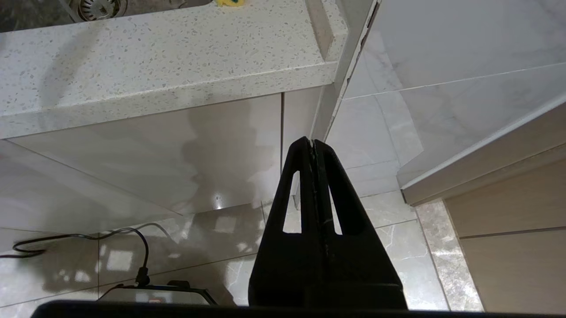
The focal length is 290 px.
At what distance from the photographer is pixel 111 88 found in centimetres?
27.2

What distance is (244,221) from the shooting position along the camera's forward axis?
1051 millimetres

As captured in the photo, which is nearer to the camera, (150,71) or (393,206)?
(150,71)

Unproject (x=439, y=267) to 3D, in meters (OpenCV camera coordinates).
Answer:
(0.569, 0.407, 1.072)

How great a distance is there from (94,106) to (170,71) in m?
0.079

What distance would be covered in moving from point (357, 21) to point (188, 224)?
974mm

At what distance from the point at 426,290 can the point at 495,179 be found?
0.536 meters

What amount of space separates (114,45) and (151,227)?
2.876 ft

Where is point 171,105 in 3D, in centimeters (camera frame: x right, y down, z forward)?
(-11.7, -5.5, 29.1)

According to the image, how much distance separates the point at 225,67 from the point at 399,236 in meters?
1.022

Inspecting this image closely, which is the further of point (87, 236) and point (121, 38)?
point (87, 236)

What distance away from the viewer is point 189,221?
1.038 m

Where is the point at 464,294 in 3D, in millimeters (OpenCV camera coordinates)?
(655, 499, 1054)

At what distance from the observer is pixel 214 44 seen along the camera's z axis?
0.288 metres

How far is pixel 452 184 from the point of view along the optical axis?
832mm

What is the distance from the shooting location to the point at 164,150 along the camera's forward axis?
415 millimetres

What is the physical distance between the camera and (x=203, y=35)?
0.291 metres

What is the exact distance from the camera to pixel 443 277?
106.5 centimetres

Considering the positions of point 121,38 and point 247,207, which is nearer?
point 121,38

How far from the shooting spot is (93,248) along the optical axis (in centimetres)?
102.0

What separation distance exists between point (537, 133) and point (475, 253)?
633 millimetres
